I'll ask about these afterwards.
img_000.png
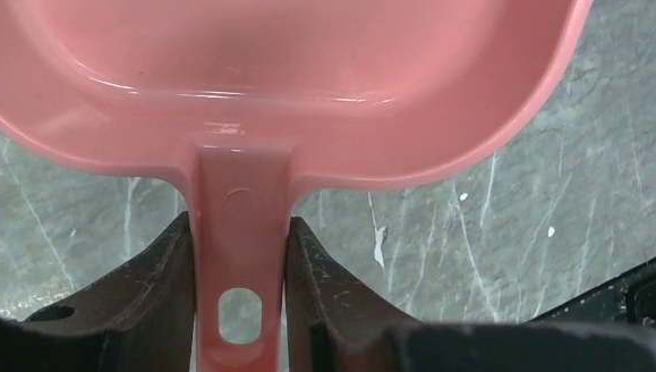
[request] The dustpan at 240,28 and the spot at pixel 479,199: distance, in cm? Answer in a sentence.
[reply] My estimate is 33.3 centimetres.
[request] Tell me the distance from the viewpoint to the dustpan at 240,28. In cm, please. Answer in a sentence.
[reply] The dustpan at 240,28 sits about 12.7 centimetres away.
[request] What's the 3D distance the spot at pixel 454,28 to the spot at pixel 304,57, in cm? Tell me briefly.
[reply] Looks like 3.9 centimetres.
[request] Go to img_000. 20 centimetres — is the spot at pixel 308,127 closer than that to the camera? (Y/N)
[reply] Y.
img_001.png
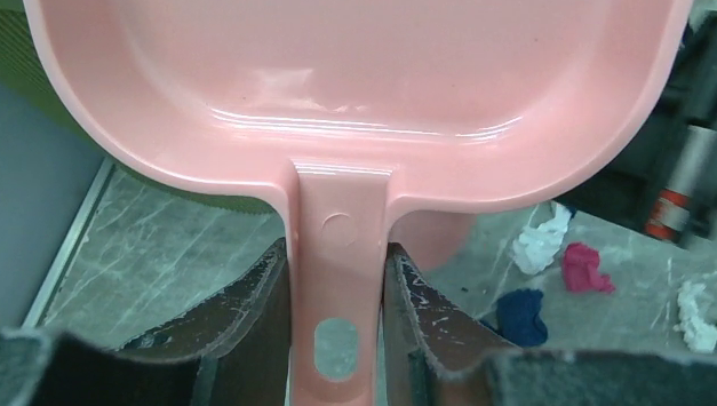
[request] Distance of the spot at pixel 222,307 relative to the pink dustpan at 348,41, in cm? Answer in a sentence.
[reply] They're about 7.5 centimetres apart.
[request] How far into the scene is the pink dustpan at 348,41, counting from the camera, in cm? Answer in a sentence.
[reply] I'd estimate 12.8 centimetres.
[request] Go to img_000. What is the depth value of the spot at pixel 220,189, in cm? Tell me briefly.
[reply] Estimated at 12.3 centimetres.
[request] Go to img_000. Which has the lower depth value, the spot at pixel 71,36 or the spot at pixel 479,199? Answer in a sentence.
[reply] The nearer one is the spot at pixel 71,36.
